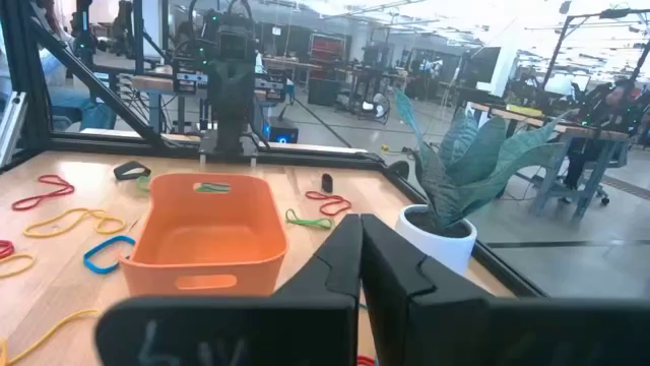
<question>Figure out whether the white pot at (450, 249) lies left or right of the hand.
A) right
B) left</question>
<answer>A)</answer>
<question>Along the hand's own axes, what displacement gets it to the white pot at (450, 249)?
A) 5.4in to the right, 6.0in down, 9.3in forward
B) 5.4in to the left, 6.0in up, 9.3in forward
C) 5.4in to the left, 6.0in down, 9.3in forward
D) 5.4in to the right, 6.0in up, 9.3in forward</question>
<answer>A)</answer>
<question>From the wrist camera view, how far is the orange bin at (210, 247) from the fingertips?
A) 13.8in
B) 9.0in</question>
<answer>A)</answer>
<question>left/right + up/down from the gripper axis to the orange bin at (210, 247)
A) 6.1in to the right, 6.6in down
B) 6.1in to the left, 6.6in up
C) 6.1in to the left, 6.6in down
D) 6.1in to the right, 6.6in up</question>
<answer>C)</answer>
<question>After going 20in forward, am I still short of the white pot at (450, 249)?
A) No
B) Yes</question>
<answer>A)</answer>
